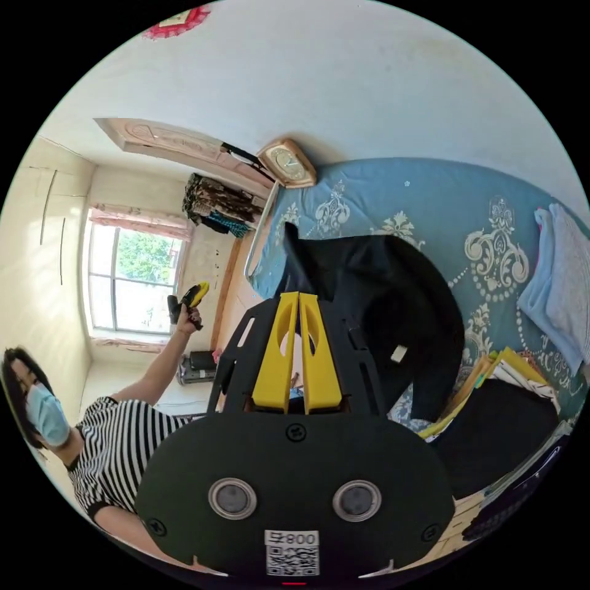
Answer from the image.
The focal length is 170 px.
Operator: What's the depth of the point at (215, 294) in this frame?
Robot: approximately 8.2ft
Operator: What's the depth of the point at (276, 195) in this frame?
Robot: approximately 3.3ft
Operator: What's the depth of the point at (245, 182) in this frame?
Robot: approximately 4.9ft
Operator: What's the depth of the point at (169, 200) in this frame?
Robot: approximately 5.3ft
